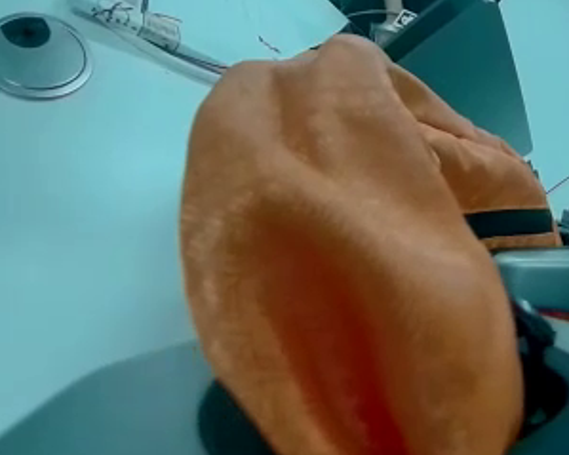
Tell me: the spot at (231, 29) or the spot at (269, 316), which is nearer the camera?
Answer: the spot at (269, 316)
Roughly how far is the spot at (229, 37) from the spot at (158, 99) in the actual scene in centimetres? Roughly is fine.
Answer: 12 cm
What's the z-distance of the spot at (537, 271) from the camera in centimetres? Roughly is fine.
Answer: 10 cm
Let me know whether the spot at (229, 37) is farther from the camera than 20 cm.
Answer: yes
hey which is further back, the spot at (151, 147) or the spot at (307, 326)
Answer: the spot at (151, 147)
